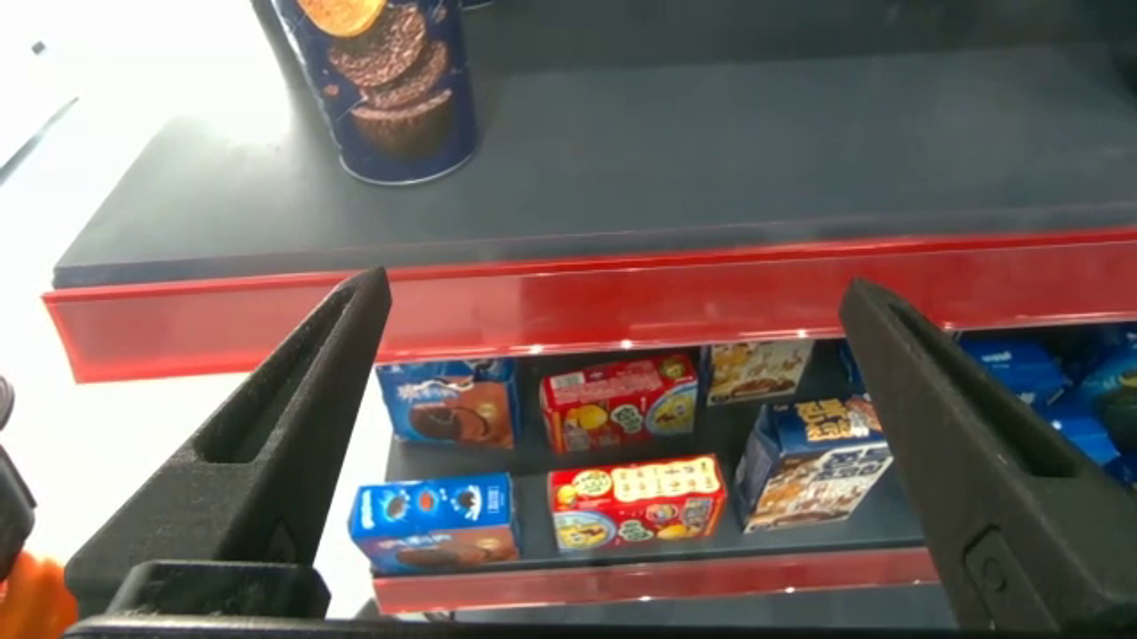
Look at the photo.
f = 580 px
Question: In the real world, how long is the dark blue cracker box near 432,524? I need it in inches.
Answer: 5.2 in.

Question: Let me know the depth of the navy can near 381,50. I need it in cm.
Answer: 21.2 cm.

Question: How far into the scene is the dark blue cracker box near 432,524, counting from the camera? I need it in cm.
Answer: 46.9 cm.

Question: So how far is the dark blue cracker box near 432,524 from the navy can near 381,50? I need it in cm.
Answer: 36.9 cm.

